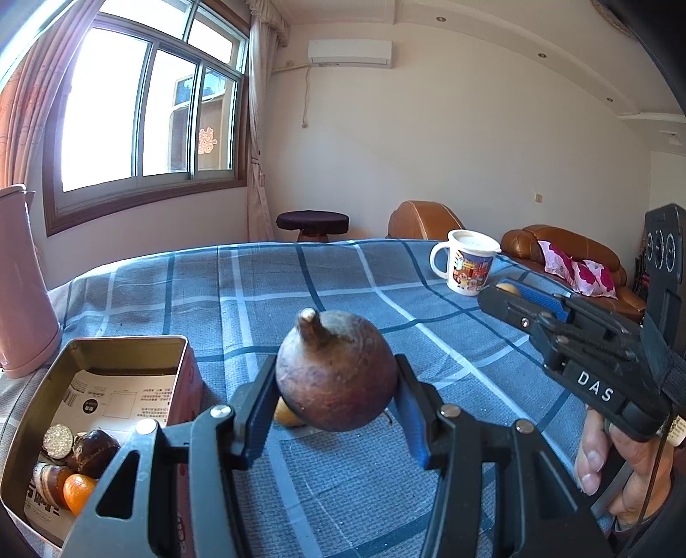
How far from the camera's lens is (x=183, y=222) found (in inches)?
55.60

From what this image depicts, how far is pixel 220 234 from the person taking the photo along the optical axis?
6.117 ft

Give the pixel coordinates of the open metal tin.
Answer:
(107, 343)

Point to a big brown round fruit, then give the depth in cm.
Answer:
(337, 371), 8.5 cm

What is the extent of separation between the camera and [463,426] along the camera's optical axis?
6.7 centimetres

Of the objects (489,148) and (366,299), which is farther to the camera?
(489,148)

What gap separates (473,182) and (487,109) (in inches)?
32.11

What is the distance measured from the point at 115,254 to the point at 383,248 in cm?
121.2

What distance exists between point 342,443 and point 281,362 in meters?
0.115

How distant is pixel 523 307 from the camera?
0.122 meters

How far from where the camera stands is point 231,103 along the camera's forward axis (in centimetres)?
167.7

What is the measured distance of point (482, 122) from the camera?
1833 millimetres

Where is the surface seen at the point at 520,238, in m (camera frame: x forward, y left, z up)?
(1.957, -1.712, 0.509)

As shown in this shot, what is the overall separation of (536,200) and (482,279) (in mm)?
2651

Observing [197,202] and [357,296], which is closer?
[357,296]

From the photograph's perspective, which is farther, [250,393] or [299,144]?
[299,144]

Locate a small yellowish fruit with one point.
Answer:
(286,414)

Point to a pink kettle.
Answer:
(23, 292)

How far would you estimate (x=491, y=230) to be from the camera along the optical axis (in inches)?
89.31

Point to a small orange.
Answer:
[78,493]

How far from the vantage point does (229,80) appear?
1.517 metres

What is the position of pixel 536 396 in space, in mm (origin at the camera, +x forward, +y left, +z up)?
(201, -212, -109)
